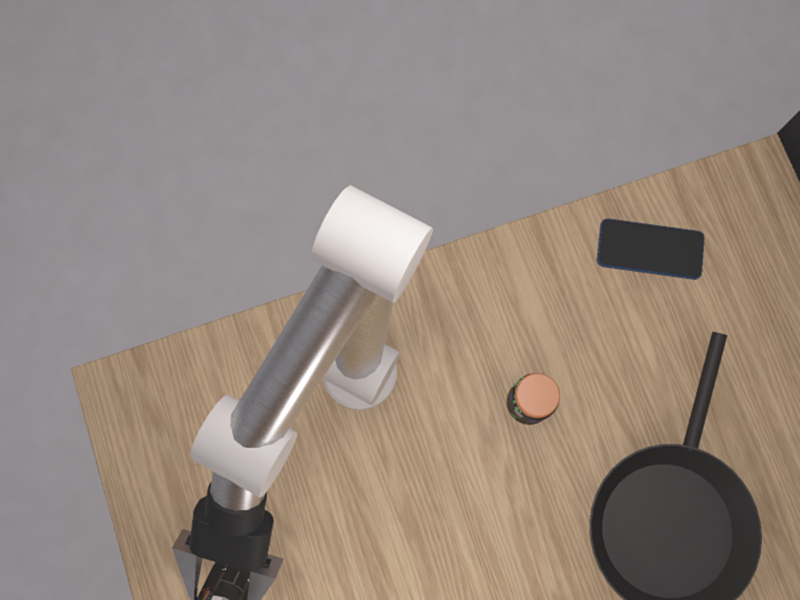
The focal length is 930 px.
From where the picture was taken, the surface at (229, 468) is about 1.03 meters away.
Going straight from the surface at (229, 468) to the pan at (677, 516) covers 0.68 meters.
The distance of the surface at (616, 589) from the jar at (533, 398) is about 0.28 meters.
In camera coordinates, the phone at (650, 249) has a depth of 1.42 meters.
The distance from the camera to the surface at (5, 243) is 2.26 meters.
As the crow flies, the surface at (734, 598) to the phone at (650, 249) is 0.51 meters.
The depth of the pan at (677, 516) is 1.34 meters.
